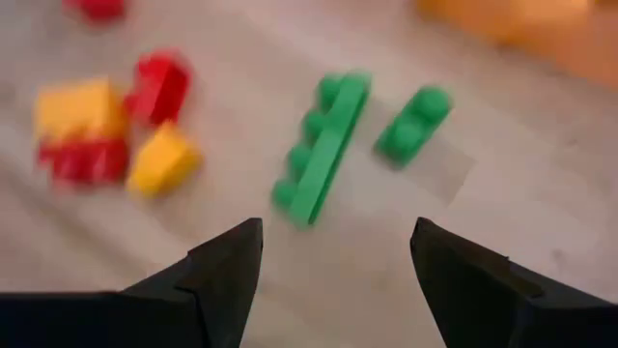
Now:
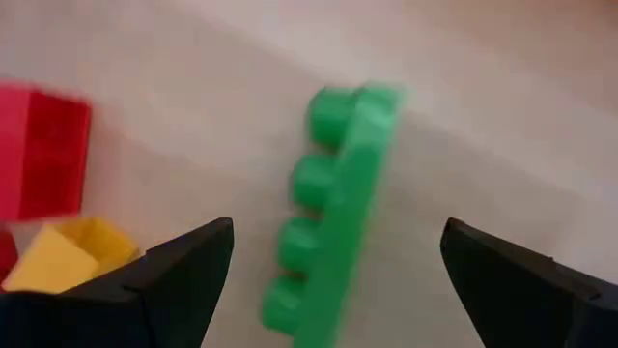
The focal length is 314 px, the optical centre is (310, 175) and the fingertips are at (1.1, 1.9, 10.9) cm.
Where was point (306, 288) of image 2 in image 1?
[302, 178]
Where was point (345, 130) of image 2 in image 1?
[336, 96]
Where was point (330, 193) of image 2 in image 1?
[323, 130]
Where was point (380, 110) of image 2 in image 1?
[356, 87]
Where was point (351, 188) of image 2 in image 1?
[335, 125]
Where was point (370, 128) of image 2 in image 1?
[349, 94]
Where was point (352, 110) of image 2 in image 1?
[341, 86]
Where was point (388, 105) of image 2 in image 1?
[361, 85]
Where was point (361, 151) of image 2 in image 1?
[344, 105]
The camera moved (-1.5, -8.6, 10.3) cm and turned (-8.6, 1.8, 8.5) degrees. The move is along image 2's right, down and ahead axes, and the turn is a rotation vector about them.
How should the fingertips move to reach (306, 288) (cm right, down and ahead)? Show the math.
Same point in image 1: (302, 178)
Lens distortion: small
With the camera's turn undone = (302, 178) rotated by (8.6, -1.8, -8.5) degrees = (289, 133)
Shift in y = 133 − 288 = -155 px
Pixels from centre = 133 − 175 = -42 px
Depth = (focal length × move down − pixels from centre × move ahead) ÷ shift = (314 × (-8.6) − (-42) × 10.3) ÷ (-155) = (-2700.4 − (-432.6)) ÷ (-155) = -2267.8 ÷ (-155) = 14.6 cm
Right of the camera = (x − centre x) × depth ÷ focal length = (306 − 310) × 14.6 ÷ 314 = -0.2 cm
Down from the camera = (y − centre y) × depth ÷ focal length = (288 − 175) × 14.6 ÷ 314 = 5.3 cm
From the fingertips = (right, down, depth) − fingertips = (-0.2, 5.3, 14.6) − (1.1, 1.9, 10.9) = (-1.3, 3.4, 3.7) cm
Would the fingertips close on that exact spot? no
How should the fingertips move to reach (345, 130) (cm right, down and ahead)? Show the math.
Same point in image 1: (336, 96)
Lens distortion: small
With the camera's turn undone = (336, 96) rotated by (8.6, -1.8, -8.5) degrees = (311, 41)
Shift in y = 41 − 130 = -89 px
Pixels from centre = 41 − 175 = -134 px
Depth = (focal length × move down − pixels from centre × move ahead) ÷ shift = (314 × (-8.6) − (-134) × 10.3) ÷ (-89) = (-2700.4 − (-1380.2)) ÷ (-89) = -1320.2 ÷ (-89) = 14.8 cm
Right of the camera = (x − centre x) × depth ÷ focal length = (345 − 310) × 14.8 ÷ 314 = 1.6 cm
Down from the camera = (y − centre y) × depth ÷ focal length = (130 − 175) × 14.8 ÷ 314 = -2.1 cm
From the fingertips = (right, down, depth) − fingertips = (1.6, -2.1, 14.8) − (1.1, 1.9, 10.9) = (0.5, -4.0, 3.9) cm
Would the fingertips close on that exact spot? no
